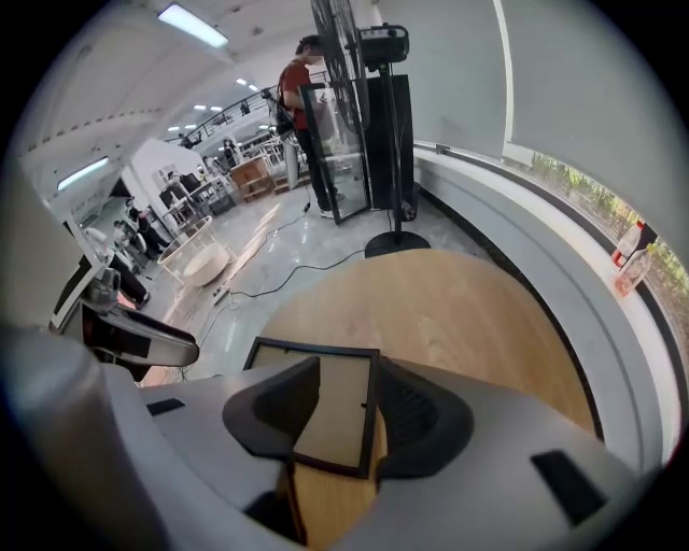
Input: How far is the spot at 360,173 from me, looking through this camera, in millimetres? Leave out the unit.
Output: 1259
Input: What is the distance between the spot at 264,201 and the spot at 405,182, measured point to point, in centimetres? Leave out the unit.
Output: 274.7
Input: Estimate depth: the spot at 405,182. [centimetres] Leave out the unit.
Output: 121.6
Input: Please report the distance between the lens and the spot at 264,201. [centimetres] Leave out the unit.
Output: 284.3
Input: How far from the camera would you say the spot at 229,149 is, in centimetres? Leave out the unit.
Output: 408.5
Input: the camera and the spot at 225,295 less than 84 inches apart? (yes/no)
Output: yes
